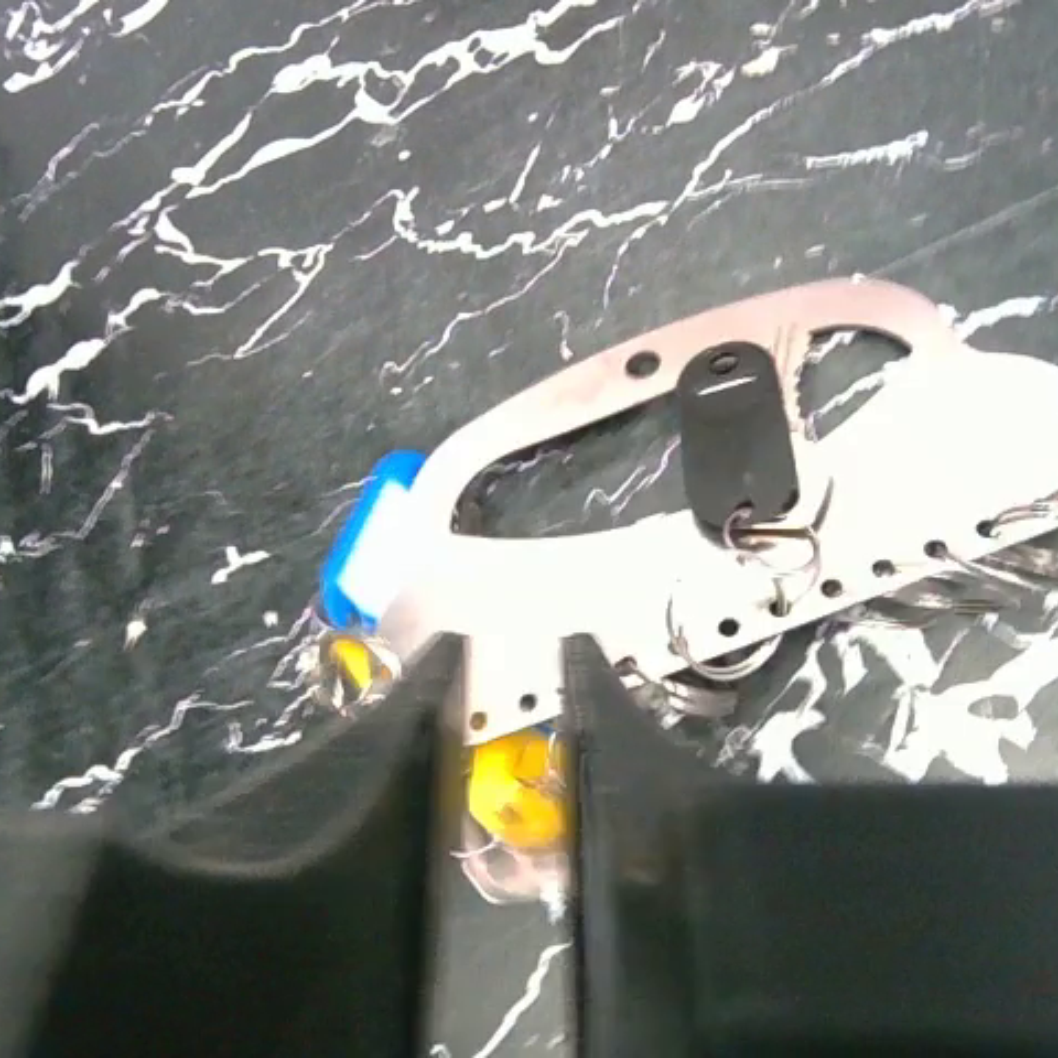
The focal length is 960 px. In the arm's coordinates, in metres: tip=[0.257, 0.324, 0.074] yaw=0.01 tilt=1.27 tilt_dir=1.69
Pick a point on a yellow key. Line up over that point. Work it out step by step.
Yellow key: at (516, 783)
Going straight down, the gripper lands at: (615, 720)
Error right in the picture ~ -0.015 m
Error up in the picture ~ -0.015 m
Picture right, in the arm's axes = (cos(yaw), sin(yaw)) = (cos(0.01), sin(0.01)) = (1.000, 0.010)
Picture up, in the arm's axes = (-sin(yaw), cos(yaw)) = (-0.010, 1.000)
Move = error right * picture right + error up * picture up = -0.015 * (1.000, 0.010) + (-0.015) * (-0.010, 1.000) = (-0.015, -0.015) m
Target = tip + move = (0.257, 0.324) + (-0.015, -0.015) = (0.242, 0.309) m
Length of the move = sqrt((-0.015)**2 + (-0.015)**2) = 0.021 m
Already lined up (within 0.02 m)? 0.021 >= 0.02, so no
